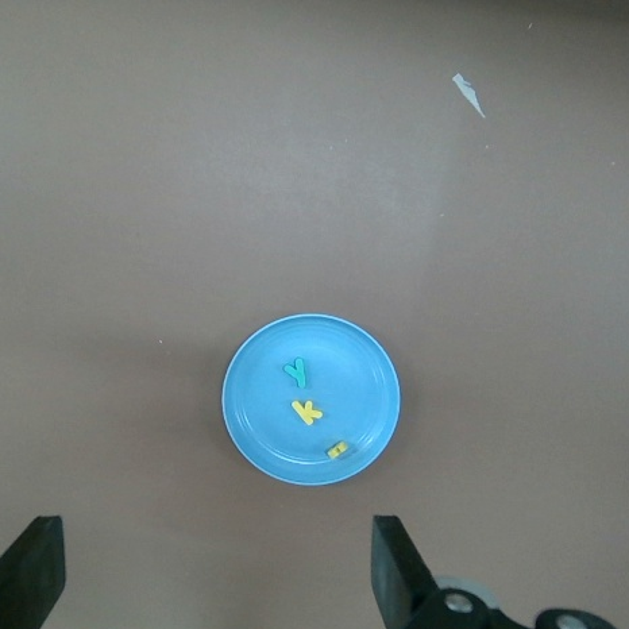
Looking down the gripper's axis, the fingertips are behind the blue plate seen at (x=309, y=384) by 17 in.
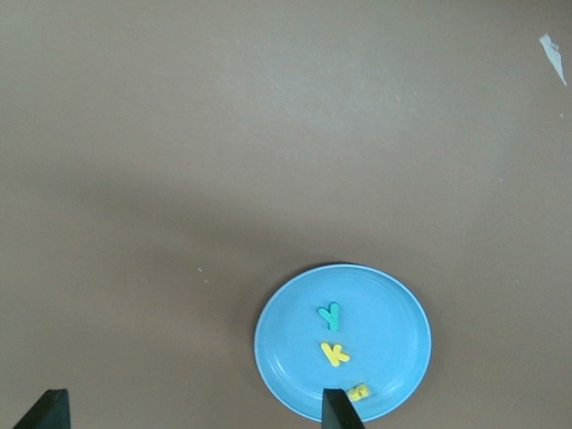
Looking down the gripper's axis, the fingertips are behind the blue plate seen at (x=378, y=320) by 13 in.
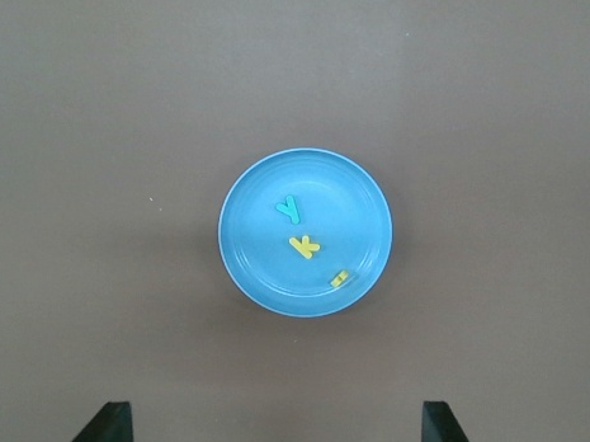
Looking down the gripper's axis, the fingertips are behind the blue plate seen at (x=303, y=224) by 16 in.
